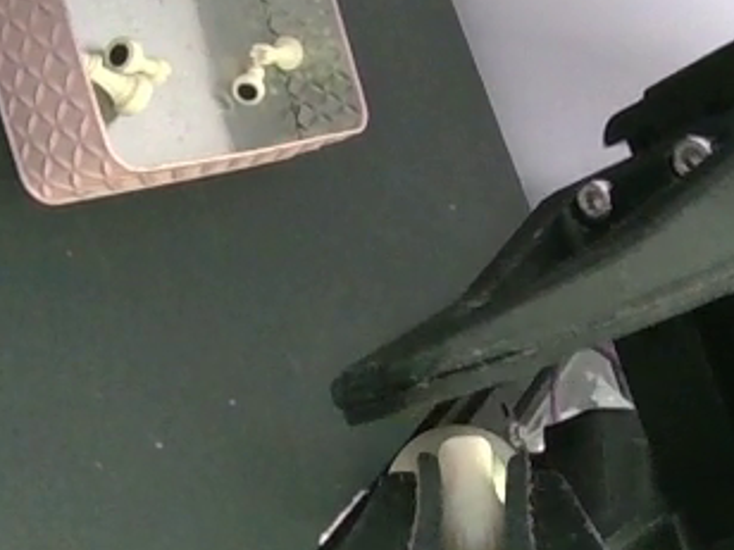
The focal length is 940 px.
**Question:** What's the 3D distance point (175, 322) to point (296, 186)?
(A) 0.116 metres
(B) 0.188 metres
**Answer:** A

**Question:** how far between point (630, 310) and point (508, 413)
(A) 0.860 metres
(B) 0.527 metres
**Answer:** B

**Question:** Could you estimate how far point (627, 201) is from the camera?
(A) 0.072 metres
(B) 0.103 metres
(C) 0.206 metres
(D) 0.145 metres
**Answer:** D

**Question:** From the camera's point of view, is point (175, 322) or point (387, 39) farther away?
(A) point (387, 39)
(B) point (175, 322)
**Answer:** A

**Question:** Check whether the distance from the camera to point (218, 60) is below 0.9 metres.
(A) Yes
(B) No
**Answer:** A

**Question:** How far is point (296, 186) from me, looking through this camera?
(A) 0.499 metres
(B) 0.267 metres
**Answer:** A

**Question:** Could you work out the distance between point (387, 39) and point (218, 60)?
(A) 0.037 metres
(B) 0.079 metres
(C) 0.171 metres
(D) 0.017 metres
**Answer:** C

